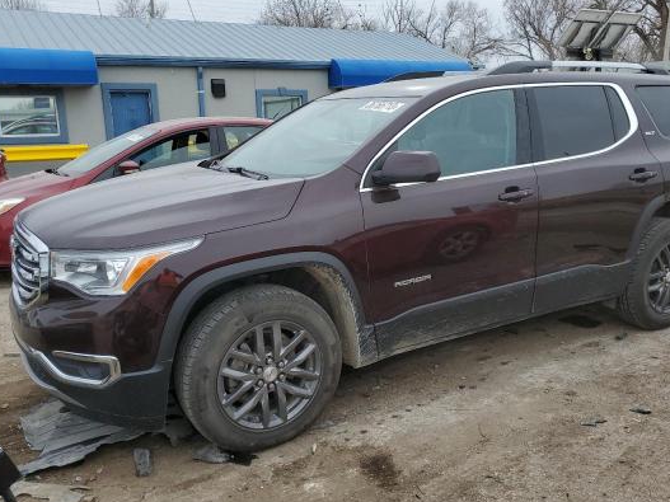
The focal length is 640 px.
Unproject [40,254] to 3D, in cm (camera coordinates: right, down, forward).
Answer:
(-136, 2, 299)

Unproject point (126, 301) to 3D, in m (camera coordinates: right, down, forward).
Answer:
(-0.91, 0.22, 2.83)

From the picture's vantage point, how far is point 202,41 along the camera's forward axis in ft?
58.4

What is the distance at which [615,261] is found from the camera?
431cm

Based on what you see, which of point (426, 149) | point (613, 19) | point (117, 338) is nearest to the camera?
point (117, 338)

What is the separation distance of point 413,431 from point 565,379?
1.18 meters

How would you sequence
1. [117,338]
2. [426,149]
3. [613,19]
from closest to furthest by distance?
[117,338] < [426,149] < [613,19]

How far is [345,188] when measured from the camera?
3.33 meters

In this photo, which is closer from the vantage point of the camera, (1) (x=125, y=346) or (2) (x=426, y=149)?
(1) (x=125, y=346)

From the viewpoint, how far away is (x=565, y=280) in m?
4.09

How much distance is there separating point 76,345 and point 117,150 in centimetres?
409

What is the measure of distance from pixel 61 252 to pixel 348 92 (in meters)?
2.27

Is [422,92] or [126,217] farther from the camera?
[422,92]

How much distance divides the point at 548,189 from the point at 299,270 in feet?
5.47

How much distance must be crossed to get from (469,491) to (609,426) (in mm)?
1010

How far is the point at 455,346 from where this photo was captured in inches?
179

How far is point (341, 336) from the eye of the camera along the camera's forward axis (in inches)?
138

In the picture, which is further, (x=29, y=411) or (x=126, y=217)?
(x=29, y=411)

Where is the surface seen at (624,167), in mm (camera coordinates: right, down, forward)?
(1948, -564, 4247)

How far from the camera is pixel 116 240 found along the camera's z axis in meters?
2.89

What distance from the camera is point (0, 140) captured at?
1496 cm

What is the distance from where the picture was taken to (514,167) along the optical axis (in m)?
3.85

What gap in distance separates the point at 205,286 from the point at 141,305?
0.94 ft
